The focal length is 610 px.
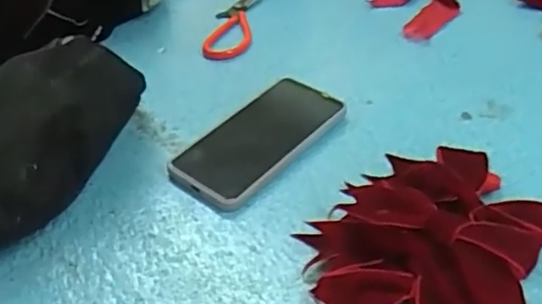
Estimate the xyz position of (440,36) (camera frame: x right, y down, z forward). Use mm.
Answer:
(185, -126, 669)

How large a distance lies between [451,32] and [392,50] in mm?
78

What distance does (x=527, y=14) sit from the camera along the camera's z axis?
2.302 feet

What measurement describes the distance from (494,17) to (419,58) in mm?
130

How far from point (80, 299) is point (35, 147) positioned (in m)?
0.112

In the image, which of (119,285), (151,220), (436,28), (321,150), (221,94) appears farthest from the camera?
(436,28)

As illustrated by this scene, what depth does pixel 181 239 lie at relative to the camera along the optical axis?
1.513 ft

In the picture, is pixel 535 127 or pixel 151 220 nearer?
pixel 151 220

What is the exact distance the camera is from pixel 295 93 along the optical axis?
0.575m

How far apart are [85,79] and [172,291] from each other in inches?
7.50

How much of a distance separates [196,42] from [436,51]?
0.257 meters

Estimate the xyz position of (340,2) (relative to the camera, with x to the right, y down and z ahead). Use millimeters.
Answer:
(84, -181, 737)

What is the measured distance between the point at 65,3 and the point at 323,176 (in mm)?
326

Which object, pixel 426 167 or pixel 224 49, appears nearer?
pixel 426 167

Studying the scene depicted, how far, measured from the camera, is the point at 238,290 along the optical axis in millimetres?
426

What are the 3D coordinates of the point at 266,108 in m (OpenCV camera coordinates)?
(-0.004, -0.040, 0.560)

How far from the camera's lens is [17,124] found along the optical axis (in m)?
0.438

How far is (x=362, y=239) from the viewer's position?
42.5 centimetres

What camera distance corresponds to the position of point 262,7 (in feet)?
2.367

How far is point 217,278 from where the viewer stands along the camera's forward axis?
434 mm

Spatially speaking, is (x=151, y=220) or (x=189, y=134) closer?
(x=151, y=220)

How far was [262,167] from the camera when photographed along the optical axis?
0.500m

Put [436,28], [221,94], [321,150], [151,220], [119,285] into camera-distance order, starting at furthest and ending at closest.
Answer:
[436,28] → [221,94] → [321,150] → [151,220] → [119,285]
